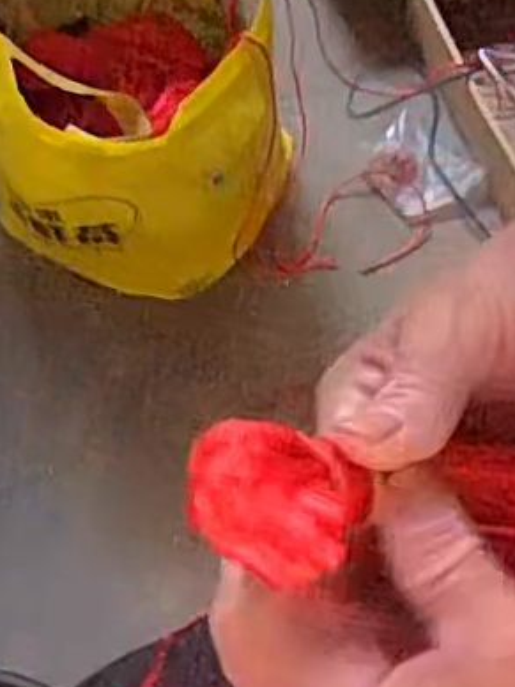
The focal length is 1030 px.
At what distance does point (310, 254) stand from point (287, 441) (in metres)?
0.594

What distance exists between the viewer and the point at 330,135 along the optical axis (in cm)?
85.8

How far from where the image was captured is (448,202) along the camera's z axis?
33.09 inches

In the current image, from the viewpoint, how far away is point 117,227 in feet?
2.457

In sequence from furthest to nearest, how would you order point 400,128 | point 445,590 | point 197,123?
point 400,128 → point 197,123 → point 445,590

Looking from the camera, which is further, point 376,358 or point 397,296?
point 397,296

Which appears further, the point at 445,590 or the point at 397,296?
the point at 397,296

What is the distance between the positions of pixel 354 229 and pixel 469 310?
55.2cm

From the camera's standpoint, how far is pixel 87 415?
0.790 m

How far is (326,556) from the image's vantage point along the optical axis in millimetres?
235

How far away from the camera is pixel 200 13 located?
83.7 cm

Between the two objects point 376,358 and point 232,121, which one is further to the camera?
point 232,121

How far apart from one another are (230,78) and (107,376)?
264 mm

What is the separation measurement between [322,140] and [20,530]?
15.50 inches

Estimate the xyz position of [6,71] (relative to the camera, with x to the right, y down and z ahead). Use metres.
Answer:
(-0.155, -0.168, 0.637)

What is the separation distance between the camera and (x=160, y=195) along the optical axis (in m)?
0.714

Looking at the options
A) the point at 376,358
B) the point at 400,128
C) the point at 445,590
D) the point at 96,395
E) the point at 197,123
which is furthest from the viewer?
the point at 400,128

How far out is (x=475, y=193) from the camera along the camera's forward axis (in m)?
0.856

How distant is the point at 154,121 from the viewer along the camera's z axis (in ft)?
2.491

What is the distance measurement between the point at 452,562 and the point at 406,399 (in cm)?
4.4

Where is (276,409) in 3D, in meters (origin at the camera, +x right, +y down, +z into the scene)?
(0.015, 0.050, 0.780)

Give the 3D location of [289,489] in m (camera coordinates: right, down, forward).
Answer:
(0.007, 0.034, 0.241)
